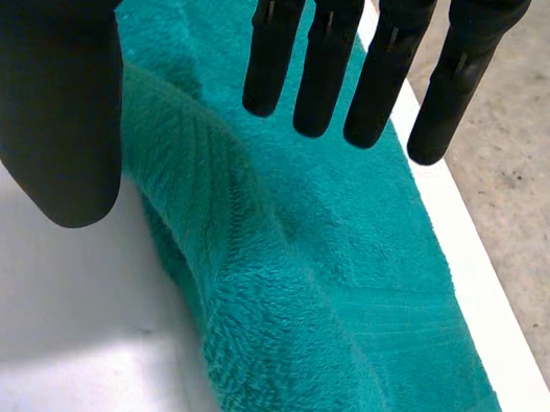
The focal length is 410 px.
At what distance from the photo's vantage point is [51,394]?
0.106 m

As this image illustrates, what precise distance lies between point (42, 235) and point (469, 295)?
1.379 ft

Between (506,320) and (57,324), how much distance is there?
0.537 meters

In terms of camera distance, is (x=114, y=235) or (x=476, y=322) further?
(x=476, y=322)

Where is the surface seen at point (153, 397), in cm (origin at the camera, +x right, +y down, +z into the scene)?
(-3.7, 5.9, 12.6)

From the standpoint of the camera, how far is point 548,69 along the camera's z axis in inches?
21.40

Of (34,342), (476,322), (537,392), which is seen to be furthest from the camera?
(537,392)

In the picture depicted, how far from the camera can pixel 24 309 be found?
0.110 metres

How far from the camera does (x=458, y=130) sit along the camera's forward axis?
611mm

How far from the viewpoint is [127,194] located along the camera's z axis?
0.488ft

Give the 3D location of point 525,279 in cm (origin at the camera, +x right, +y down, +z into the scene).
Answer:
(33.8, 9.9, 55.3)

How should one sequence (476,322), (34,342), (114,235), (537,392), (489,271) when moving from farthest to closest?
(489,271) → (537,392) → (476,322) → (114,235) → (34,342)

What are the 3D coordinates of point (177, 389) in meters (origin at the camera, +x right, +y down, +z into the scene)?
(-0.032, 0.060, 0.133)

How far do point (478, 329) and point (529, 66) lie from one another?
376mm

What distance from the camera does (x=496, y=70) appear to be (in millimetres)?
582

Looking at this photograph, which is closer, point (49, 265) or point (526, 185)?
point (49, 265)

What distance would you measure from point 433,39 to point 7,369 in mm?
693

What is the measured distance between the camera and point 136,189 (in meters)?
0.150

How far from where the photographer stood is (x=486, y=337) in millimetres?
412

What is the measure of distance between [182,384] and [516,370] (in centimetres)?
43.8

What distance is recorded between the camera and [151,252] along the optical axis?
0.477ft

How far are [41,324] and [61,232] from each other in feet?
0.093

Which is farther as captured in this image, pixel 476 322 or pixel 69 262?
pixel 476 322
